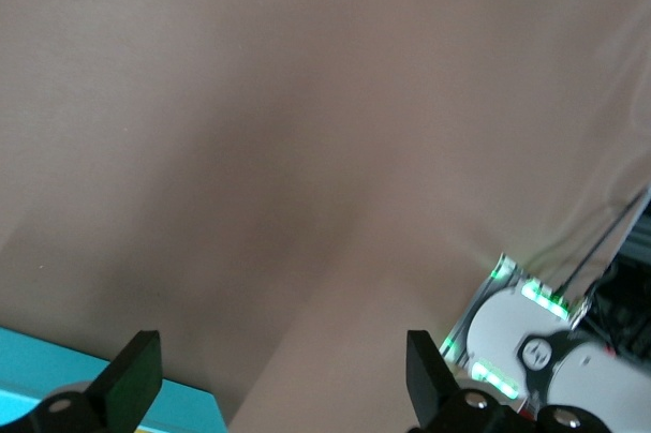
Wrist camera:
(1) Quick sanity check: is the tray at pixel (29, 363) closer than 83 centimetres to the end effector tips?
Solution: Yes
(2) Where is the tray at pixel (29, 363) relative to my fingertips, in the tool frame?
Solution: Left by 25.8 centimetres, down by 13.2 centimetres, forward by 21.6 centimetres
